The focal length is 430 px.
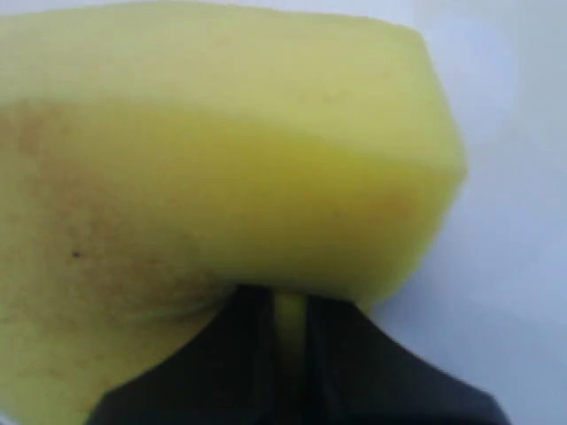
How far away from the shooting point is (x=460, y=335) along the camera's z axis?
0.411 ft

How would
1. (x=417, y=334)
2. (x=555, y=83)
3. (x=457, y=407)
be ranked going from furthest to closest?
(x=417, y=334) > (x=555, y=83) > (x=457, y=407)

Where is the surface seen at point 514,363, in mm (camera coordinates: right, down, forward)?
(64, 47, 121)

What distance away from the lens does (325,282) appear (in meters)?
0.112

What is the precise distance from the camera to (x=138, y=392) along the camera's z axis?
0.201ft

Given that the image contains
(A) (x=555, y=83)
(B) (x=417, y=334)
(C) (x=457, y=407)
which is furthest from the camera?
(B) (x=417, y=334)

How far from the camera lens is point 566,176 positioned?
0.102m

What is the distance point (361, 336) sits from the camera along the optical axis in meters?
0.084

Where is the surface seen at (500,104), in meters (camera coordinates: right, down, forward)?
(0.052, -0.021, 0.105)

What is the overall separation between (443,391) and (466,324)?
0.224 feet

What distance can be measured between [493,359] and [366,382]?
0.251 feet

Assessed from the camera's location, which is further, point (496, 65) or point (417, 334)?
point (417, 334)

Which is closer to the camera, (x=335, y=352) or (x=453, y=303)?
(x=335, y=352)

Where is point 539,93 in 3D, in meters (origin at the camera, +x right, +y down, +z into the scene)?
(0.059, -0.023, 0.101)

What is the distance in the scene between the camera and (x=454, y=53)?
0.354 ft

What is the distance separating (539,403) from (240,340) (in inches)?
3.73

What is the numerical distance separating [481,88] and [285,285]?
0.068 m

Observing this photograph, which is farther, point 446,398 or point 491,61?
point 491,61

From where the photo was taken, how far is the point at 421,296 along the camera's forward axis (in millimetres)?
127

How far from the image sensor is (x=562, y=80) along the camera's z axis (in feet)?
0.324

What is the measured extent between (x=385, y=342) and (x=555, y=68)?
2.84 inches

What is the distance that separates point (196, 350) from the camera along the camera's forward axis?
0.075m
